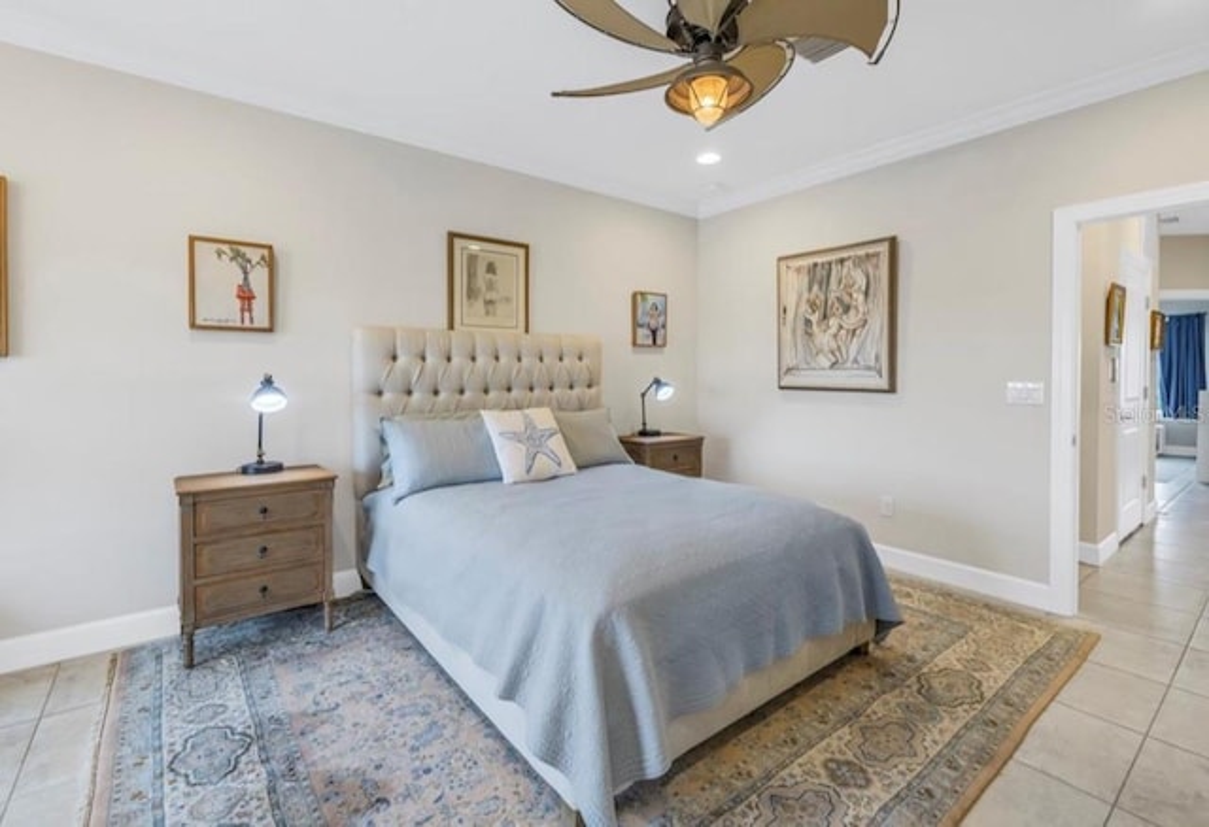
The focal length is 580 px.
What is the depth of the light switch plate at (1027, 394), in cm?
306.6
